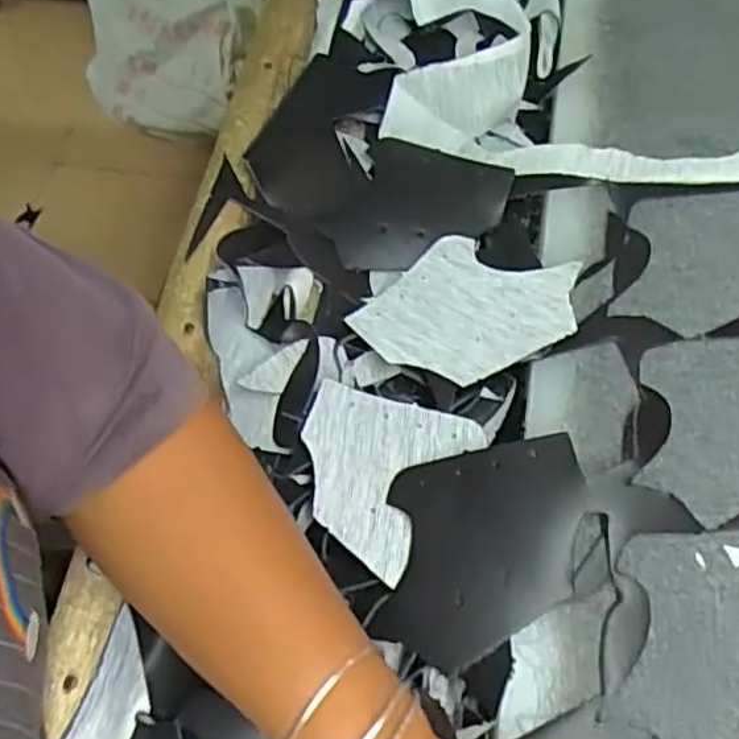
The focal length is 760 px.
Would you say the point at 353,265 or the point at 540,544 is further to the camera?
the point at 353,265

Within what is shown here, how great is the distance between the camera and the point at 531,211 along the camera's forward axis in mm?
545

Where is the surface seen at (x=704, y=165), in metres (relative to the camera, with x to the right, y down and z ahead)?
(0.229, -0.140, 0.516)

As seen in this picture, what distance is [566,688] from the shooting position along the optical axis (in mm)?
375

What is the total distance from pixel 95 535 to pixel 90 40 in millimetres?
1553

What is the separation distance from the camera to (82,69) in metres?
1.629

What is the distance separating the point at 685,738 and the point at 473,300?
264 mm

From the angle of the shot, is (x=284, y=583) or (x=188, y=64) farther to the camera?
(x=188, y=64)

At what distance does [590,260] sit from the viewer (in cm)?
49.3

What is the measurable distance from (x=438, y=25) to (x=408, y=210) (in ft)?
0.562

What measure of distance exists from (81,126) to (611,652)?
166.7 cm

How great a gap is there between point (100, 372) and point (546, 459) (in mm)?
240

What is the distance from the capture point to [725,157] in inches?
20.40

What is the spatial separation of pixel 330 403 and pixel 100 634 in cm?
17.1

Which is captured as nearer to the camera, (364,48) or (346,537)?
(346,537)

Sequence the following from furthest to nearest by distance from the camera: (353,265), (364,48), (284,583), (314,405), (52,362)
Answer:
(364,48) → (353,265) → (314,405) → (284,583) → (52,362)

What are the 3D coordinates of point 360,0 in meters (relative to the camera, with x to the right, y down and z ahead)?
(-0.006, -0.276, 0.563)

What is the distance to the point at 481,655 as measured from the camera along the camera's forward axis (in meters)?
0.379

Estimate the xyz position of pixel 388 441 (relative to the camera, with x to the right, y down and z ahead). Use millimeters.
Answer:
(11, 41, 436)

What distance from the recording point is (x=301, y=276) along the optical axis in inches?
19.56

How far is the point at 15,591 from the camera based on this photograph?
0.856 ft

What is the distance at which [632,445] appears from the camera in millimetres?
423

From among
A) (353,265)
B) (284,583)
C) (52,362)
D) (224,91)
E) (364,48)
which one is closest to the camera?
(52,362)
